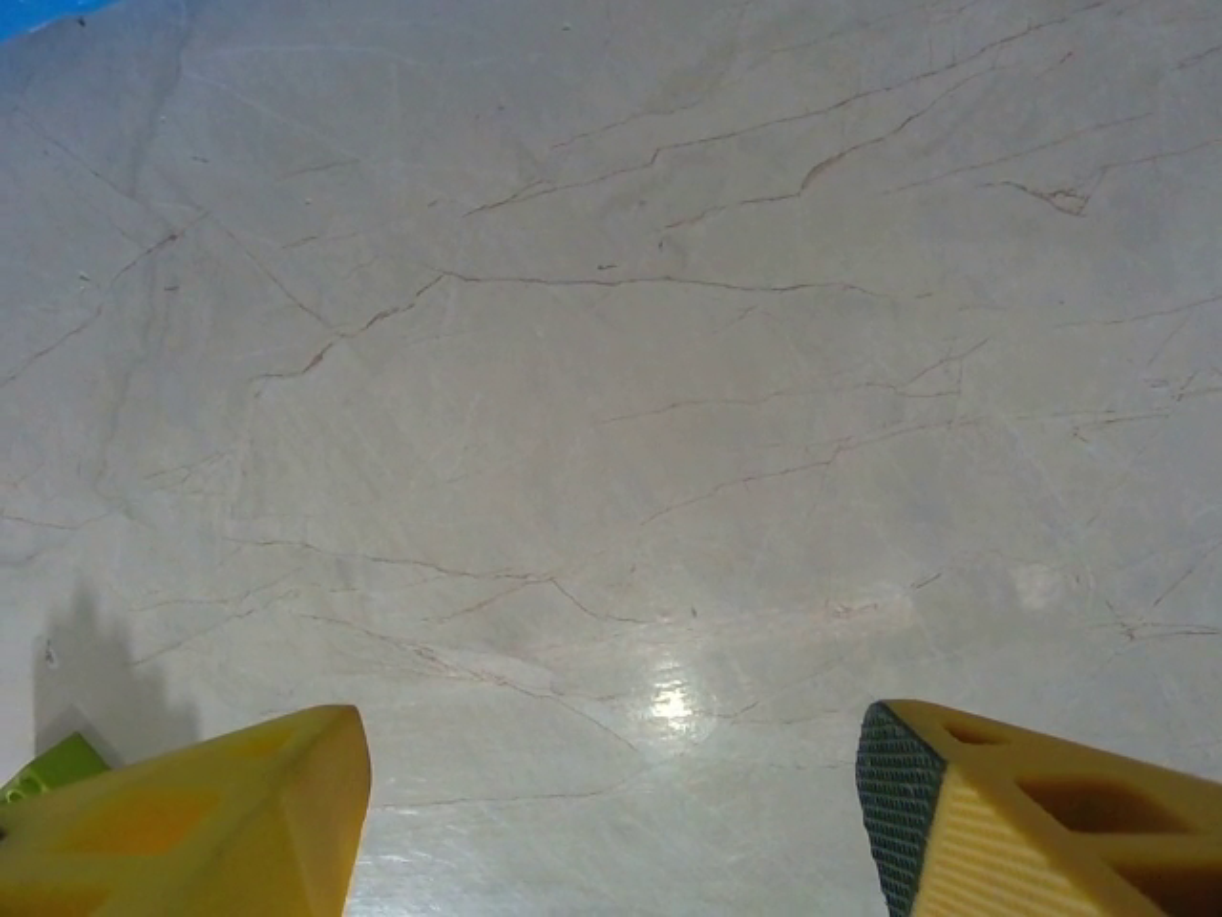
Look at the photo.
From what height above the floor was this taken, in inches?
7.3 inches
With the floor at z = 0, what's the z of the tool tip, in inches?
4.2 inches
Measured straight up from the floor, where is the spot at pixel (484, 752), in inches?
0.0 inches
